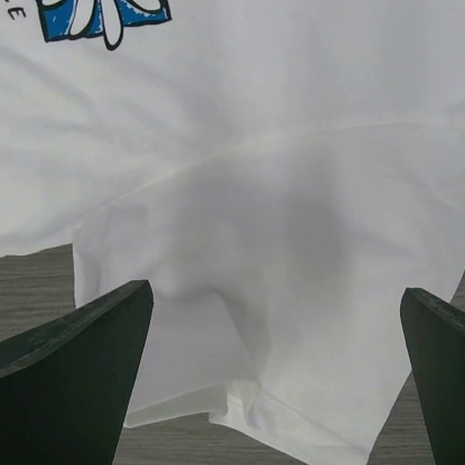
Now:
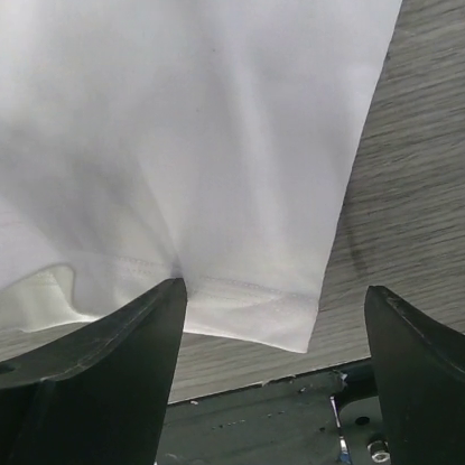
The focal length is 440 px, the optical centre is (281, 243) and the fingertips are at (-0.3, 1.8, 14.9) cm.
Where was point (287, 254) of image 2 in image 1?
[352, 416]
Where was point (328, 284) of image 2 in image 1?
[377, 446]
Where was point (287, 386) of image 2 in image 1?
out of view
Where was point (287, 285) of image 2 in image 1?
[352, 438]
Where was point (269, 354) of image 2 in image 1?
out of view
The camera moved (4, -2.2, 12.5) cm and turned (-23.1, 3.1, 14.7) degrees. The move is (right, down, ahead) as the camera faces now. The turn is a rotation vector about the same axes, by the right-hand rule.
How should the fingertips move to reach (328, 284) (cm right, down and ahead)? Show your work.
Same point in image 1: (377, 446)
Lens distortion: small
Without the rotation = (377, 446) rotated by (23.1, -3.1, -14.7) degrees = (368, 232)
Disparity in y = 232 − 284 = -52 px
Pixels from centre = 232 − 243 = -11 px
Depth = (focal length × move down − pixels from centre × move ahead) ÷ disparity = (440 × (-2.2) − (-11) × 12.5) ÷ (-52) = (-968 − (-137.5)) ÷ (-52) = -830.5 ÷ (-52) = 16.0 cm
Right of the camera = (x − centre x) × depth ÷ focal length = (328 − 281) × 16.0 ÷ 440 = 1.7 cm
Down from the camera = (y − centre y) × depth ÷ focal length = (284 − 243) × 16.0 ÷ 440 = 1.5 cm
From the fingertips = (right, down, depth) − fingertips = (1.7, 1.5, 16.0) − (-0.3, 1.8, 14.9) = (2.0, -0.3, 1.1) cm
Is that point where the fingertips would close? maybe
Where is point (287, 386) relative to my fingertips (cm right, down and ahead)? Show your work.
Same point in image 1: out of view, so can't triangulate
Estimated depth ≈ 18.4 cm
Right of the camera = (x − centre x) × depth ÷ focal length = (287 − 281) × 18.4 ÷ 440 = 0.3 cm
Down from the camera = (y − centre y) × depth ÷ focal length = (386 − 243) × 18.4 ÷ 440 = 6.0 cm
From the fingertips = (right, down, depth) − fingertips = (0.3, 6.0, 18.4) − (-0.3, 1.8, 14.9) = (0.6, 4.2, 3.5) cm
Is that point where the fingertips would close? no
